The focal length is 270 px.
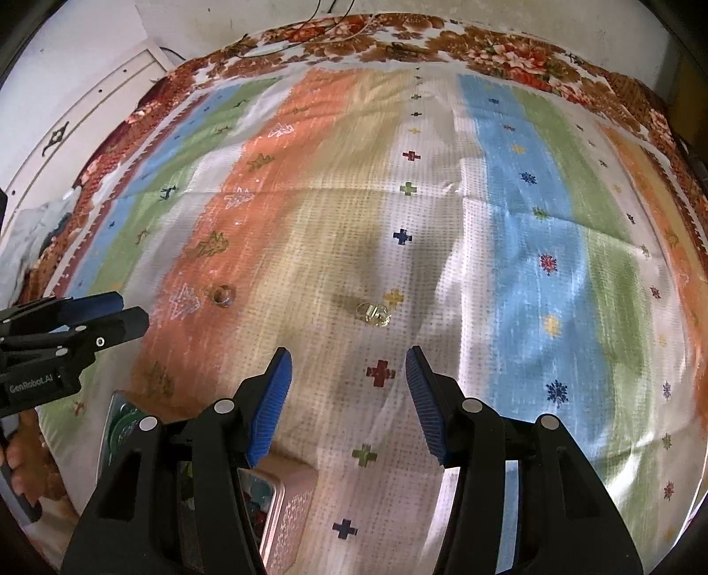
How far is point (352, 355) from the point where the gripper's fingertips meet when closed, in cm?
6.3

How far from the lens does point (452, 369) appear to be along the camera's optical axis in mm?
174

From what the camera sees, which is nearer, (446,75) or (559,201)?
(559,201)

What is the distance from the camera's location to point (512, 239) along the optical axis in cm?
21.4

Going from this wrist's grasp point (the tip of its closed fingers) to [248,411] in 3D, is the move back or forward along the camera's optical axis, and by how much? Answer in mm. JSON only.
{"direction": "back", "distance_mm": 54}

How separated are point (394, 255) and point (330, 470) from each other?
0.172m

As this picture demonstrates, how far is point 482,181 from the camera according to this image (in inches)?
9.63

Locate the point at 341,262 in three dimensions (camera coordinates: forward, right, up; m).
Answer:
(0.227, -0.009, 0.023)

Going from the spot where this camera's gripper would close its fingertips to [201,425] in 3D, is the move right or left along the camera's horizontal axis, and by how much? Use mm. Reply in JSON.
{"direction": "left", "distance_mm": 46}

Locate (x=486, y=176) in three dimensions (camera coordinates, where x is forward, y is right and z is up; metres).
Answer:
(0.248, 0.142, 0.121)

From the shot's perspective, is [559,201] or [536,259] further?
[559,201]

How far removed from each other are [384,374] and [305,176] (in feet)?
0.732

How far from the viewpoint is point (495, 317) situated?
0.617ft

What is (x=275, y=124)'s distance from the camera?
0.349 m

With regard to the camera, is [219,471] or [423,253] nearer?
[219,471]

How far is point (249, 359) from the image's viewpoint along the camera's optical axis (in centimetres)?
19.7

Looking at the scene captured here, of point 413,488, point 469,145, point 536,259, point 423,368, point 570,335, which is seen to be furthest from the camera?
point 469,145

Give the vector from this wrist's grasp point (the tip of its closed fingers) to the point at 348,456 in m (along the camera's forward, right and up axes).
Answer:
(0.027, -0.004, -0.074)

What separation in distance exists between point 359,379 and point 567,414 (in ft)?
0.536

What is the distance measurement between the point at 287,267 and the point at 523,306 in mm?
201

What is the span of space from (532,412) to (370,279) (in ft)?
0.536

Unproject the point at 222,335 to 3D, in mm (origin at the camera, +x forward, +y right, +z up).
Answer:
(208, -110, -38)

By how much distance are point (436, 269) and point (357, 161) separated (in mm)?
158

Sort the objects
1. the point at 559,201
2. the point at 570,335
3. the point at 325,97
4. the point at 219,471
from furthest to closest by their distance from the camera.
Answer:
the point at 325,97, the point at 559,201, the point at 570,335, the point at 219,471

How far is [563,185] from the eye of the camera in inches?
9.47

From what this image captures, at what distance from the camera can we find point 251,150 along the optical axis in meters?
0.325

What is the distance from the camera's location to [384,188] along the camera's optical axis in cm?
25.5
